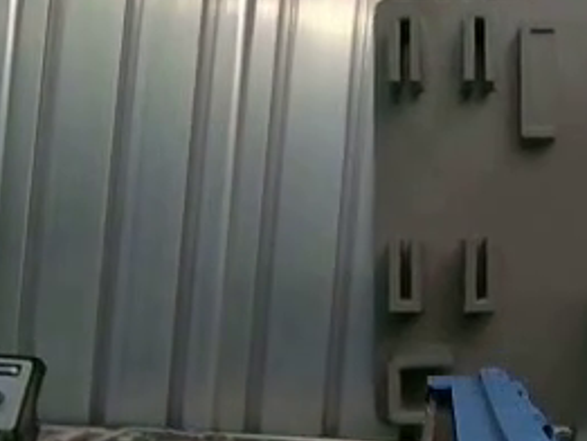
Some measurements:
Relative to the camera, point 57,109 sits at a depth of forty-eight centimetres.
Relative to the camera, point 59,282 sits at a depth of forty-seven centimetres.
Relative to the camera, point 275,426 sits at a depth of forty-five centimetres.
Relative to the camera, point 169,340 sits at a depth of forty-seven centimetres.
